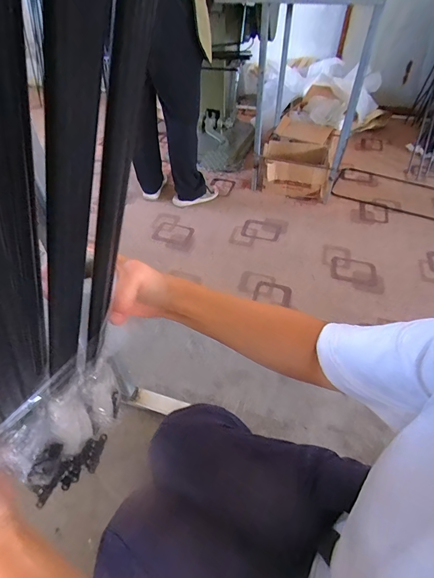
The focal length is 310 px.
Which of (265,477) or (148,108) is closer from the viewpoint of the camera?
(265,477)

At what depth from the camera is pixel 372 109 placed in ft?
6.33

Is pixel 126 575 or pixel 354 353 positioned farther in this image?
pixel 126 575

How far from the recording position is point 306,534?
1.319 feet

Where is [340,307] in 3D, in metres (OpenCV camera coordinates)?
(0.450, 0.069, 1.149)

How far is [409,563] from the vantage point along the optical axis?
19.4cm

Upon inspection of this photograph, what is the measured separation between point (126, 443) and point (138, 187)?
1.22 meters

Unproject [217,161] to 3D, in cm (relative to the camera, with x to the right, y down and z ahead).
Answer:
(0.1, -72.2, 177.2)

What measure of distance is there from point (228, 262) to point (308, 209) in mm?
565

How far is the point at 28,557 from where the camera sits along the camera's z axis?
0.750ft

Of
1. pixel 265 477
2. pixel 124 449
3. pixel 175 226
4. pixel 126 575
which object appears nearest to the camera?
pixel 126 575

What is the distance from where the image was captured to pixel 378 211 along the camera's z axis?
151.0cm

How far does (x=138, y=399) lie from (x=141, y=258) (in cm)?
62.6

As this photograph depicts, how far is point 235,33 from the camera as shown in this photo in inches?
62.68

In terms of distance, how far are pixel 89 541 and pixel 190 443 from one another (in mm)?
499

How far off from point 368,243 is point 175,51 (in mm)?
1105

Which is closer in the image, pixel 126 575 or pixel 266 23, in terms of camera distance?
pixel 126 575

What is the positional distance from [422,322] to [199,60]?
126.0 centimetres

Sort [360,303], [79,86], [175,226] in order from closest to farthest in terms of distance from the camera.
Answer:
[79,86]
[360,303]
[175,226]

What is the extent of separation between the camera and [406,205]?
5.033 ft

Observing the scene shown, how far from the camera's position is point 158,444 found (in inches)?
17.28

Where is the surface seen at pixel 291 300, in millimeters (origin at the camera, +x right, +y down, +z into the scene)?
(280, 42, 1176)

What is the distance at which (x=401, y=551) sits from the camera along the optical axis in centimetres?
20.3
